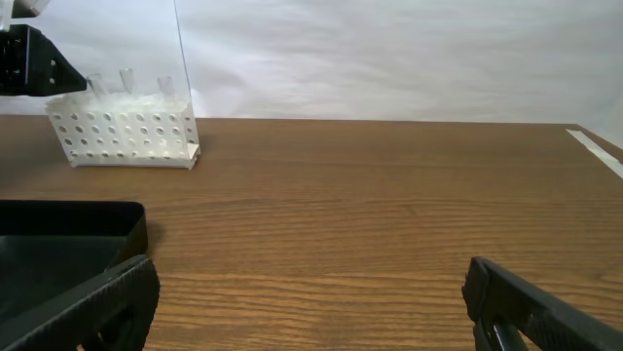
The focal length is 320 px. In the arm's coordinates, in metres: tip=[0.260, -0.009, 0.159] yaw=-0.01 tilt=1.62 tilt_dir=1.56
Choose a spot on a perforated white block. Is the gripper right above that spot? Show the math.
Perforated white block: pixel (128, 135)
Going straight down, the gripper lands: below the image
Offset right in the image ≈ -0.272 m
Offset up in the image ≈ 0.321 m
Image right, in the arm's axes = (cos(yaw), sin(yaw)) = (cos(-0.01), sin(-0.01)) = (1.000, -0.010)
Image up, in the arm's axes = (-sin(yaw), cos(yaw)) = (0.010, 1.000)
Move = offset right × image right + offset up × image up = -0.272 × (1.000, -0.010) + 0.321 × (0.010, 1.000) = (-0.269, 0.324) m
Target = tip + move = (0.260, -0.009) + (-0.269, 0.324) = (-0.009, 0.315) m
Distance to move = √((-0.269)² + 0.324²) = 0.421 m
Lined up (within 0.02 m)? 0.421 ≥ 0.02, so no
